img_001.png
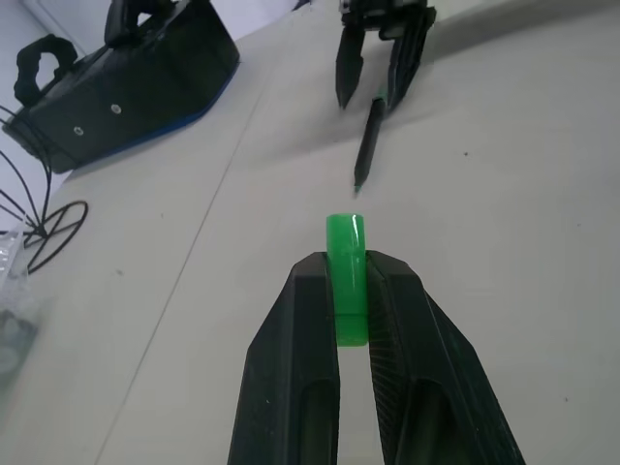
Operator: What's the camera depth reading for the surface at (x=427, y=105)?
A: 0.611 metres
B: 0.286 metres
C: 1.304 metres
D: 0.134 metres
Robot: B
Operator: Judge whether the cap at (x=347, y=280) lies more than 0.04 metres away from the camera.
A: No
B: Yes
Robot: B
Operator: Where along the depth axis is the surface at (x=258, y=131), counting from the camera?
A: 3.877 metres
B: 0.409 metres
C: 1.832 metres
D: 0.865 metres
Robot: B
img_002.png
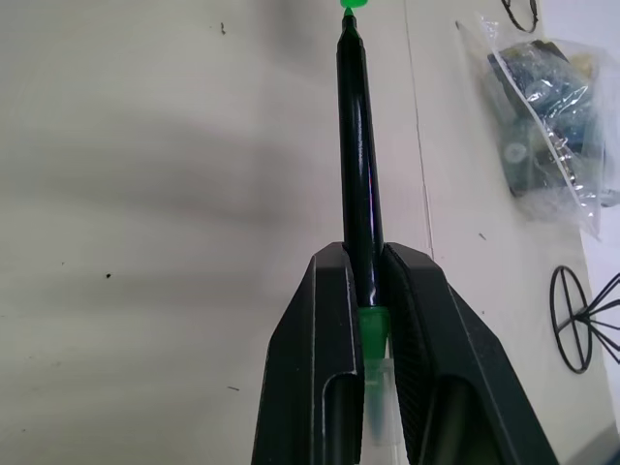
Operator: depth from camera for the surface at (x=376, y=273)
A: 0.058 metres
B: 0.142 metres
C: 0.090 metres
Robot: C
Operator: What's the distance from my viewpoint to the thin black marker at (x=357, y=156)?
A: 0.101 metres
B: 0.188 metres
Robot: A
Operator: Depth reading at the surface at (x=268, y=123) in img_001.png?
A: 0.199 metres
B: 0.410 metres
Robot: B
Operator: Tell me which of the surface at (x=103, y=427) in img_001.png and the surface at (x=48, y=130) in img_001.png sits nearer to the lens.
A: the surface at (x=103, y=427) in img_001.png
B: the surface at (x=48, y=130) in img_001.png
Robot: A
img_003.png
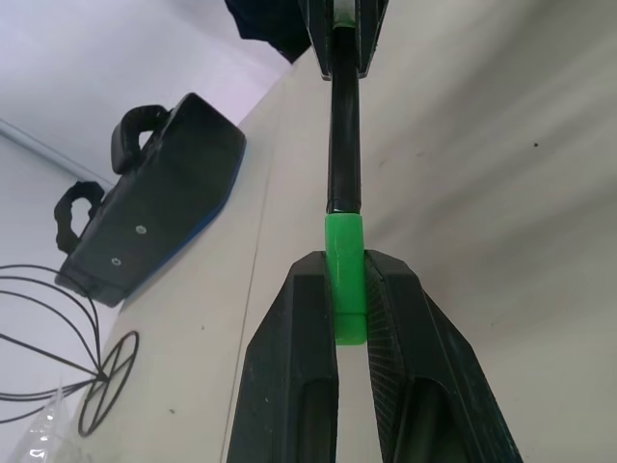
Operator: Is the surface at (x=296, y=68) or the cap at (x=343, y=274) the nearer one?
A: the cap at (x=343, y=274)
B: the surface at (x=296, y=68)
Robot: A
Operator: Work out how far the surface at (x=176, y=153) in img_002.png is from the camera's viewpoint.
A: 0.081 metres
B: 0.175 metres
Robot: B
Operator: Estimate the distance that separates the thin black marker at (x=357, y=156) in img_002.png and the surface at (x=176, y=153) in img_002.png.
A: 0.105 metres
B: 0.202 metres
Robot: A
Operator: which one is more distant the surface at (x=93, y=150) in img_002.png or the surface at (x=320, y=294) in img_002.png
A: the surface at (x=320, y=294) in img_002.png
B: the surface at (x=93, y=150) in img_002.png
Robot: B
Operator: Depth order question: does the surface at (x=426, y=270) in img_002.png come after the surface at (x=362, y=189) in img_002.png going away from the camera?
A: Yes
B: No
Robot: B
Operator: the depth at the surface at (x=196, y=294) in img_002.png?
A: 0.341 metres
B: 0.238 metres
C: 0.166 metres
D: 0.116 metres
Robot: C
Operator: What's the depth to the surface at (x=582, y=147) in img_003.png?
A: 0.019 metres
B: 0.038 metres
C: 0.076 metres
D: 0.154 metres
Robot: D
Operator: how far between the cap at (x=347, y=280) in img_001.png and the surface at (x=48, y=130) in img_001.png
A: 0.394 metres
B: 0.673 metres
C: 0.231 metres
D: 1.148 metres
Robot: B
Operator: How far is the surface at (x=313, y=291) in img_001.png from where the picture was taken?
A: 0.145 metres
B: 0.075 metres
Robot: B
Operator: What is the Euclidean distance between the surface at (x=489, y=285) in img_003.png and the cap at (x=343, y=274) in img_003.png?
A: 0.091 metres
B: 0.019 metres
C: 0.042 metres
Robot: A
